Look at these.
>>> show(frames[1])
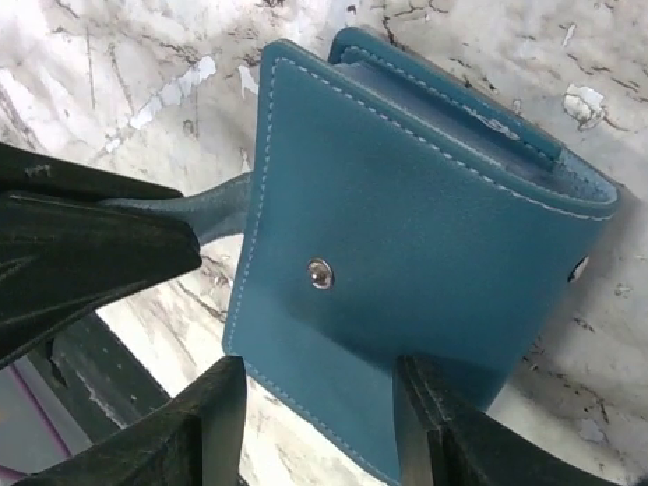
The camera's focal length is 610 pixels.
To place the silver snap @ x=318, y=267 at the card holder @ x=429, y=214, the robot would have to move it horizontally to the right in the image.
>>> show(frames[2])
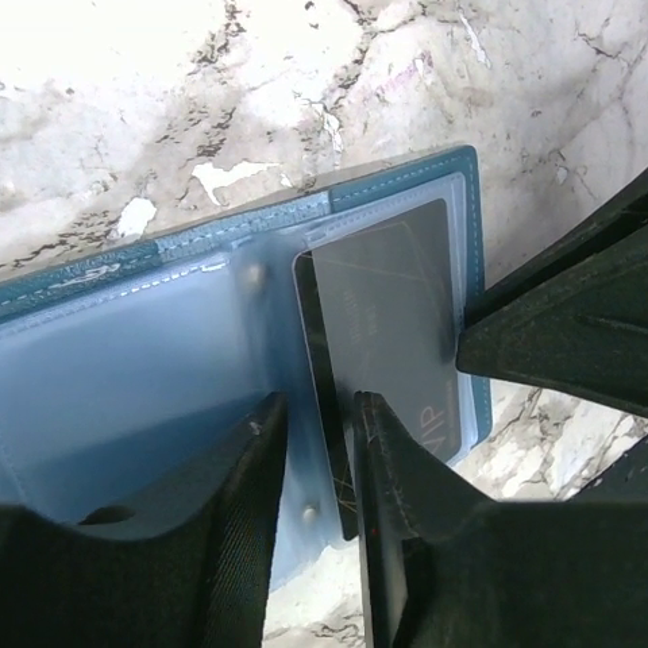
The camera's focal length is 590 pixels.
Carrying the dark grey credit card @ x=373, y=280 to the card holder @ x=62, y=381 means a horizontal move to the left in the frame.
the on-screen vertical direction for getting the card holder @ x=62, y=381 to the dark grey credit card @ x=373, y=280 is up
